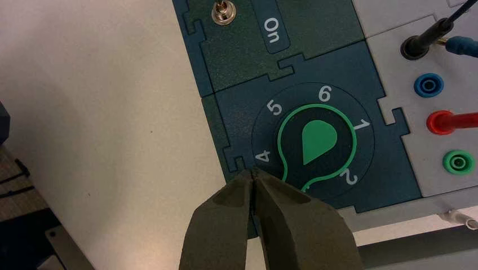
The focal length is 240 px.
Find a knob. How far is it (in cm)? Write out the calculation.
Position in the image: (317, 143)
Edge pixels: (278, 151), (356, 138)
Size in pixels = sqrt((356 - 278)^2 + (151 - 138)^2) = 79 px
Real size ≈ 4.1 cm
Depth = focal length * real size / size in pixels = 240 * 4.1 / 79 = 12.5 cm
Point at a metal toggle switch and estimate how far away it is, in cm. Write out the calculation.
Position in the image: (224, 11)
Edge pixels: (211, 12), (236, 12)
Size in pixels = 236 - 211 = 25 px
Real size ≈ 1.7 cm
Depth = focal length * real size / size in pixels = 240 * 1.7 / 25 = 16.3 cm
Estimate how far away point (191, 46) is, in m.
0.17
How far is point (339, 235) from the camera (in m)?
0.07
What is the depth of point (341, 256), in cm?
7.0
